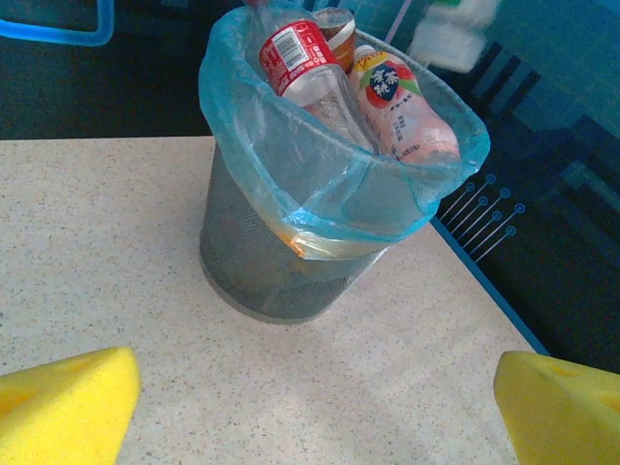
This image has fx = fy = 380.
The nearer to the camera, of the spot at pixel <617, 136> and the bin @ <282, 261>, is the bin @ <282, 261>.
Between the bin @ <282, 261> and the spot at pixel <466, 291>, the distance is 0.411m.
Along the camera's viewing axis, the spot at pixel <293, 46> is 0.313m out.
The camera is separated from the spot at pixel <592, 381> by 0.072m.
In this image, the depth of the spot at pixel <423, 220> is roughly 0.338m.
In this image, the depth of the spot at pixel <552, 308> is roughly 0.627m.
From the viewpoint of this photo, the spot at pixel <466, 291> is 0.651m away.
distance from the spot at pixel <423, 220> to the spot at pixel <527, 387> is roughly 0.267m
